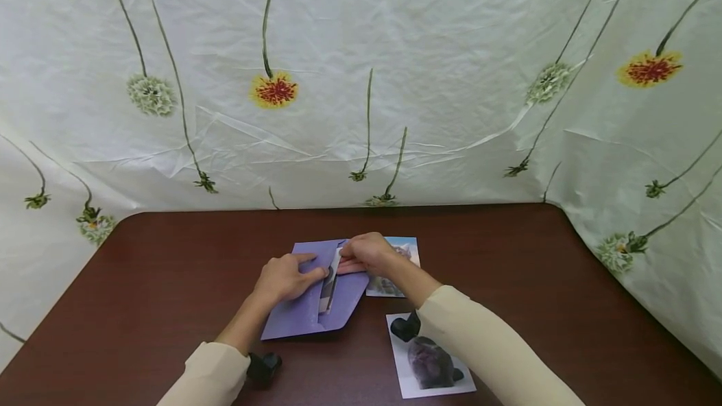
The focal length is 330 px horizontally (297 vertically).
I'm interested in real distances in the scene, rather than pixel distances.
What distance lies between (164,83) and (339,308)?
469 millimetres

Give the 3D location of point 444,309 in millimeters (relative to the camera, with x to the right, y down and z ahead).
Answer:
(101, 144, 413)

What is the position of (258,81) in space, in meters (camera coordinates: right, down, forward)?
(-0.155, -0.205, 0.490)

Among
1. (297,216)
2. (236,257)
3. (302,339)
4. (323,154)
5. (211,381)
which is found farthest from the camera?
(297,216)

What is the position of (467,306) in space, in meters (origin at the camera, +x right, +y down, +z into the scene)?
(0.129, 0.138, 0.410)

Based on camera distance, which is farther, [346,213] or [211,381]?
[346,213]

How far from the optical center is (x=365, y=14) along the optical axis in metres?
0.427

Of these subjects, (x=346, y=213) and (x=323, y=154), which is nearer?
(x=323, y=154)

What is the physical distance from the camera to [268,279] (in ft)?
1.592

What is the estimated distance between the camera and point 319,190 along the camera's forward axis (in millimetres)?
681

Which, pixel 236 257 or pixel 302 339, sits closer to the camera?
pixel 302 339

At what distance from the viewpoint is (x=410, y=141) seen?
579 millimetres

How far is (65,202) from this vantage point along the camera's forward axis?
1.874 ft

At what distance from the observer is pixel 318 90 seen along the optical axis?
499 mm

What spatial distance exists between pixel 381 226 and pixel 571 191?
422 mm

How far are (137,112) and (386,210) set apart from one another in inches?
21.85

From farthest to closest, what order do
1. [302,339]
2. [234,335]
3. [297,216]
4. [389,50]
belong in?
[297,216], [302,339], [389,50], [234,335]

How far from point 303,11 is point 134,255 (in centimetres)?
60.3

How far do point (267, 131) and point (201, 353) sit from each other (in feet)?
1.213

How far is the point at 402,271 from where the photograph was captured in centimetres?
48.2

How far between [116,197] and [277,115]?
1.365ft

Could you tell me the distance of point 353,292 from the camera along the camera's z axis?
0.543 m

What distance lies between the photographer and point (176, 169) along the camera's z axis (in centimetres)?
62.4
